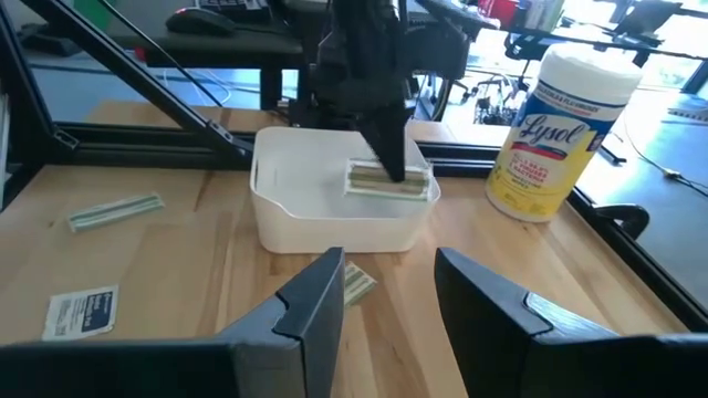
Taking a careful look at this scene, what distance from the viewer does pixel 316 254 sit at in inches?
15.43

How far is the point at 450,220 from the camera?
48.1cm

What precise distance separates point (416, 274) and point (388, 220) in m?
0.077

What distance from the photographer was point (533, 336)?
5.7cm

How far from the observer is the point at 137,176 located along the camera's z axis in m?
0.447

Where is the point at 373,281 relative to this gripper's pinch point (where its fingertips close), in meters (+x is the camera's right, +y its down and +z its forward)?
(0.002, 0.067, 0.269)

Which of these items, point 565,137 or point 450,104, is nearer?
point 565,137

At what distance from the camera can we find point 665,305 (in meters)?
0.419

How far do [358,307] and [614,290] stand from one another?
1.035 feet

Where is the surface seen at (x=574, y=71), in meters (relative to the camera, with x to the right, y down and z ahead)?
(0.234, -0.142, 0.389)

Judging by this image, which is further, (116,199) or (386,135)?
(116,199)

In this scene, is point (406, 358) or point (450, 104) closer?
point (406, 358)

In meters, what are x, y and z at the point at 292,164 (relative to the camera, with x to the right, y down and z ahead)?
(-0.087, -0.046, 0.454)

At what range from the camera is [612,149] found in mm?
3054

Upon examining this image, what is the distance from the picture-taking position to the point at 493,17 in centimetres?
204.6

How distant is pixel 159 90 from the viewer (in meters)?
0.403

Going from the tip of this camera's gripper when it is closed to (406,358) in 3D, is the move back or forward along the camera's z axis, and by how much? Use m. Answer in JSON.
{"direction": "forward", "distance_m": 0.208}

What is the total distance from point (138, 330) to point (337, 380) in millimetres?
172

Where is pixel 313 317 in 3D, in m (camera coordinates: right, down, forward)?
(-0.009, 0.022, 0.065)

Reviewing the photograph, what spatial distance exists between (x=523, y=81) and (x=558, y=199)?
133.16 inches

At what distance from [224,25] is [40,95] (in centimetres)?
38.7

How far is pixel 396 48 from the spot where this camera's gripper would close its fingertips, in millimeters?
242

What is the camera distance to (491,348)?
7.0 centimetres

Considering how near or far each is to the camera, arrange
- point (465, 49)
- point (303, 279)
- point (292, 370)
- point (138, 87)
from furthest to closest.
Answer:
point (138, 87) > point (465, 49) > point (303, 279) > point (292, 370)

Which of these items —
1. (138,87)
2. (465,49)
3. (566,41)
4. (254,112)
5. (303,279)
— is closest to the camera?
(303,279)

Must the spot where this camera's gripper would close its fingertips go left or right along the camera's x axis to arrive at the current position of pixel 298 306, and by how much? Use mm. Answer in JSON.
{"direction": "left", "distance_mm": 23}

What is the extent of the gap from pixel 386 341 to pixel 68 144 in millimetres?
438
